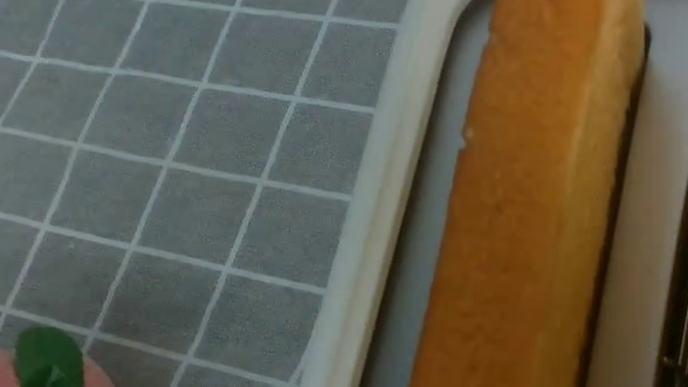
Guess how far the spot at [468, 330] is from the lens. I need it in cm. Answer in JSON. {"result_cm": 14.3}
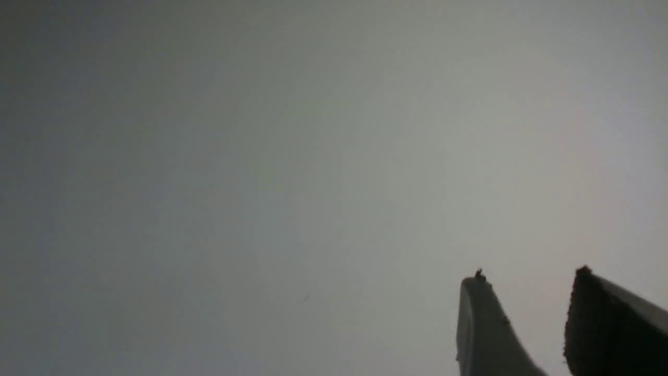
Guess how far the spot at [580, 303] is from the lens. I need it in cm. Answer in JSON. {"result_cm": 10.2}
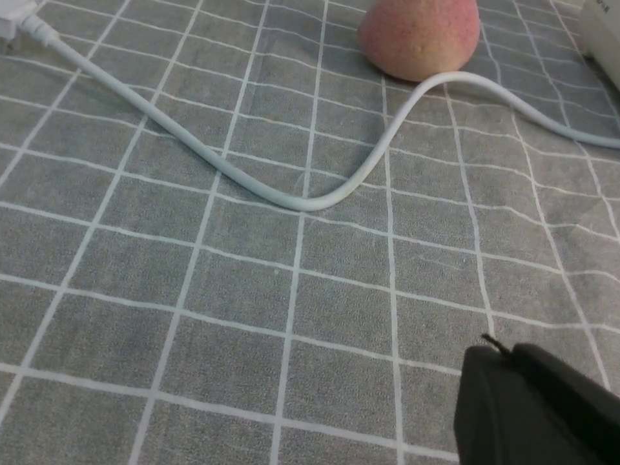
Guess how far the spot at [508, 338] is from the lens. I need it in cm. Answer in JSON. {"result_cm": 28.5}
